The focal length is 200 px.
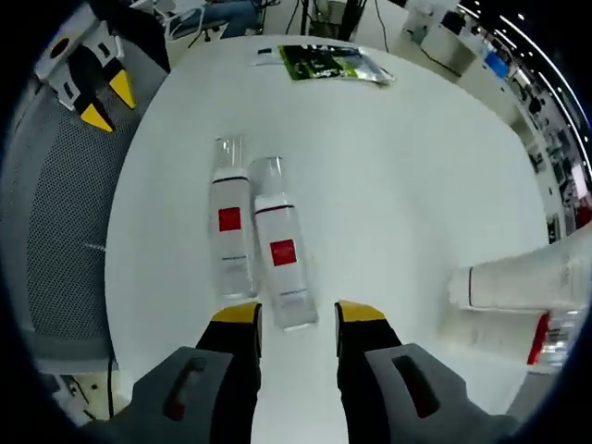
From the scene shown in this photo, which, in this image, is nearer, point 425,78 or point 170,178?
point 170,178

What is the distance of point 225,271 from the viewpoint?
0.115m

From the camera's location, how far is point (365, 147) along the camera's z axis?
181 mm

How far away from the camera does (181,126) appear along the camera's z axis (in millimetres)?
169

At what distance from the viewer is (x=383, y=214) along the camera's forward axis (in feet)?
0.538

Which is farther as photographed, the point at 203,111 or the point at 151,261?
the point at 203,111

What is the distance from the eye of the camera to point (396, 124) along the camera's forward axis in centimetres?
19.8

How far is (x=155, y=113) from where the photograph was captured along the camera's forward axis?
173 mm

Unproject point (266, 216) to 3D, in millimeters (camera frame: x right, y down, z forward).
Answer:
(-20, -1, 125)

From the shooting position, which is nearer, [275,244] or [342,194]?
[275,244]

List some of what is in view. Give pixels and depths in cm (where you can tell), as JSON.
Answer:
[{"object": "red-capped bottle", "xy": [518, 334]}, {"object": "white tube", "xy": [527, 276]}, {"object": "white round table", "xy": [407, 176], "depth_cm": 17.8}]

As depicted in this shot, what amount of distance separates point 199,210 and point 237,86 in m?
0.160

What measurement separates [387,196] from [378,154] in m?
0.046

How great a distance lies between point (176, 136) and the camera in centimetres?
16.5

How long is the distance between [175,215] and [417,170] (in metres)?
0.246

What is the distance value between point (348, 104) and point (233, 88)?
0.456 feet

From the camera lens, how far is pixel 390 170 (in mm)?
177

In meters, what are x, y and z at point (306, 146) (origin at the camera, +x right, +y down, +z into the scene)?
(0.008, -0.067, 0.174)
